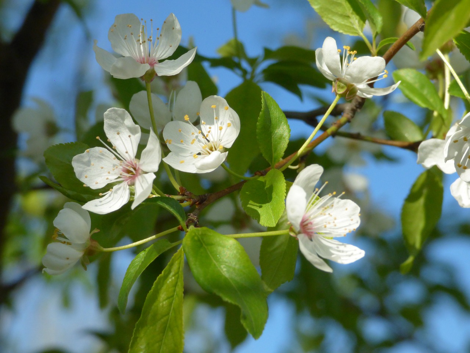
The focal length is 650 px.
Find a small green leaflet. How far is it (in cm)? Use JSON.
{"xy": [227, 275], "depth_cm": 13.4}
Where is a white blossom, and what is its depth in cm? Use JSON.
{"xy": [321, 220], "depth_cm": 15.1}
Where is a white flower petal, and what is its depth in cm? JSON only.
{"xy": [122, 132], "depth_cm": 15.6}
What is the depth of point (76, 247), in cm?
15.2
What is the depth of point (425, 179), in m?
0.186
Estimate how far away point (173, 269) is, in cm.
14.4
